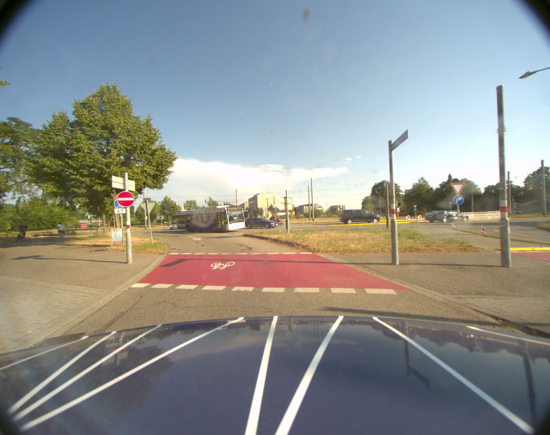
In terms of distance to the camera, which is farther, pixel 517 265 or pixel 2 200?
pixel 2 200

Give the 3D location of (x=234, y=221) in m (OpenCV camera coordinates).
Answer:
(-4.68, 0.18, 21.73)

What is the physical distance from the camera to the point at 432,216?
899 inches

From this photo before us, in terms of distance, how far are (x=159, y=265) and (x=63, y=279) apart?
2570 millimetres

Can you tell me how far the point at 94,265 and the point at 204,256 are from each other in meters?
4.19

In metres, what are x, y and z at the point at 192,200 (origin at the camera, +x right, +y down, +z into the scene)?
(-29.69, -6.89, 68.22)

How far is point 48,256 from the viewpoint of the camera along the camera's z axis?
1037cm

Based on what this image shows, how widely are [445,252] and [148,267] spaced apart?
36.2 feet

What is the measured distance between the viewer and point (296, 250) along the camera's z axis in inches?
364

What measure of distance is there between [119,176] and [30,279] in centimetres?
770

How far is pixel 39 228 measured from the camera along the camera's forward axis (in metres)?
53.9

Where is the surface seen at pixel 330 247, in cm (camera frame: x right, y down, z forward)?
(239, 123, 841)

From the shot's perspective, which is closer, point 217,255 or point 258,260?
point 258,260

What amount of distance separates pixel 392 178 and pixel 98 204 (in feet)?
68.2

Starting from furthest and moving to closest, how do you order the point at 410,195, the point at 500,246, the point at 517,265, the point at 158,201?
the point at 410,195 > the point at 158,201 > the point at 500,246 > the point at 517,265

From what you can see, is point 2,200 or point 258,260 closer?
point 258,260

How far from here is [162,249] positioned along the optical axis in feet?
37.2

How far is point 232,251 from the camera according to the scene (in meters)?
10.0

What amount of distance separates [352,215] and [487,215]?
69.2ft

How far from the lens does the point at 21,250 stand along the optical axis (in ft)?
42.4

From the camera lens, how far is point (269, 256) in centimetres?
824

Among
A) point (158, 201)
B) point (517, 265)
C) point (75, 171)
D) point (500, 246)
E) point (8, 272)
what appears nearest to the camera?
point (517, 265)

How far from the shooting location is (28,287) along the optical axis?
5.42 meters
